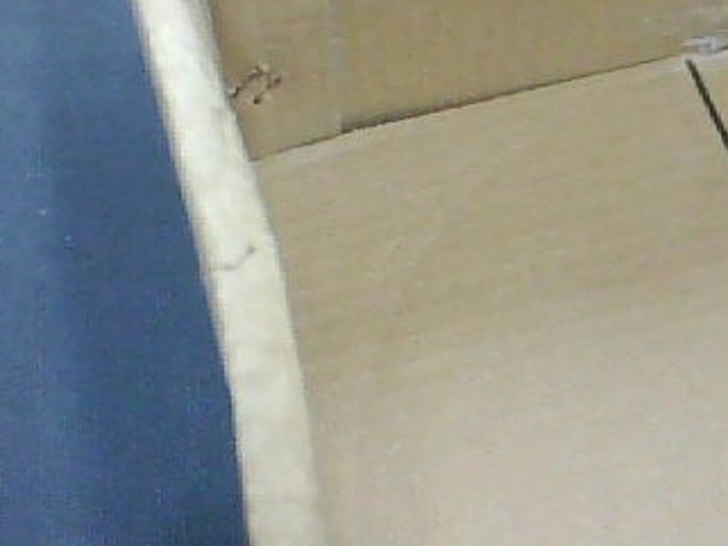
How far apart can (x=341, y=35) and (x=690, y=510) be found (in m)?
0.158

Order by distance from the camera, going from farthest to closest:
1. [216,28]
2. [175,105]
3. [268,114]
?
[268,114], [216,28], [175,105]

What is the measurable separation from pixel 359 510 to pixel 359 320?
2.16 inches

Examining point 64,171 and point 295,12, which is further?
point 64,171

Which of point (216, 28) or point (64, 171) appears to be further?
point (64, 171)

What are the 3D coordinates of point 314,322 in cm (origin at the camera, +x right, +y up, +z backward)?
(-1.4, -1.4, -31.7)

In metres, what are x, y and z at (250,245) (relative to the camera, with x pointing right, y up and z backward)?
(-0.012, 0.003, -0.116)

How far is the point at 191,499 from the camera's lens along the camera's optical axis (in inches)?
14.72

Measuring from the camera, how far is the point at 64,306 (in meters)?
0.450

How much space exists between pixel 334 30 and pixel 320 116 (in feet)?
0.139

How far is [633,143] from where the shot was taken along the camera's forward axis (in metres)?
0.350

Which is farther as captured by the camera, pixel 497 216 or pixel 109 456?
pixel 109 456

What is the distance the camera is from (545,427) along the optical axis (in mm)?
306

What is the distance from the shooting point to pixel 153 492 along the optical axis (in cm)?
39.4

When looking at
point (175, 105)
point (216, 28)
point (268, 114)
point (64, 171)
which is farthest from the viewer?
point (64, 171)

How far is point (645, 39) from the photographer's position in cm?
35.4

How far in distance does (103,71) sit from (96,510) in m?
0.179

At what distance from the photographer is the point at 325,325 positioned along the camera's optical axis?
32.0cm

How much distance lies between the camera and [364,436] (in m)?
0.313

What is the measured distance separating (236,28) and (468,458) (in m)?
0.131

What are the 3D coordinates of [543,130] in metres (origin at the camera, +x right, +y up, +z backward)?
(0.055, 0.044, -0.351)

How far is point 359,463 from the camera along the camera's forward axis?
307 millimetres

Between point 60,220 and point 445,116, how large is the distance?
190 millimetres
